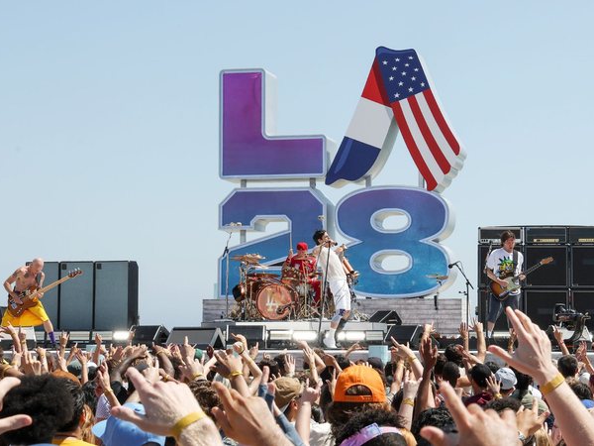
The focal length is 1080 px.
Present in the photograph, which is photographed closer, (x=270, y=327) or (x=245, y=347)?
(x=245, y=347)

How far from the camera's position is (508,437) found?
2163mm

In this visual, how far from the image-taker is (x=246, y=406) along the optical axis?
2.41 m

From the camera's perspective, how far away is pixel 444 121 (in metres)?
25.6

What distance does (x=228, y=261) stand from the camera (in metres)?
25.6

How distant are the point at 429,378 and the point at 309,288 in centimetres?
1478

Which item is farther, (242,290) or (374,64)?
(374,64)

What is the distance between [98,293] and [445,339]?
748 cm

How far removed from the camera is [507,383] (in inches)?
260

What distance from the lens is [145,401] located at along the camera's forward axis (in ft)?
7.55

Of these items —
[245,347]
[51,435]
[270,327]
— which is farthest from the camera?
[270,327]

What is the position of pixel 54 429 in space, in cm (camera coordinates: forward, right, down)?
(341, -76, 65)

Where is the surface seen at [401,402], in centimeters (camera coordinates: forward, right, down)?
(523, 51, 87)

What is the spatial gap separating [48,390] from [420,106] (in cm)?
2288

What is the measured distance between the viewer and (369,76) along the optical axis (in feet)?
86.4

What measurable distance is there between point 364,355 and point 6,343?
21.9 feet

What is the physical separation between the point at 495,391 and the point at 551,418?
42cm

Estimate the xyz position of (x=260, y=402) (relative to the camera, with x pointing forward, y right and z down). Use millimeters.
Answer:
(2409, -81, 401)

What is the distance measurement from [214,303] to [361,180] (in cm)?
473

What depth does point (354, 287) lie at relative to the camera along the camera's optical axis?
82.4ft

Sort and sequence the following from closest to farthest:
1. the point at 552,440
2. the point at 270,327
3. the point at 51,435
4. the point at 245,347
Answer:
the point at 51,435 → the point at 552,440 → the point at 245,347 → the point at 270,327

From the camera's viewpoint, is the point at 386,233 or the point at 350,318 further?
the point at 386,233

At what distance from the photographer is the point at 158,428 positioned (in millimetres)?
2311
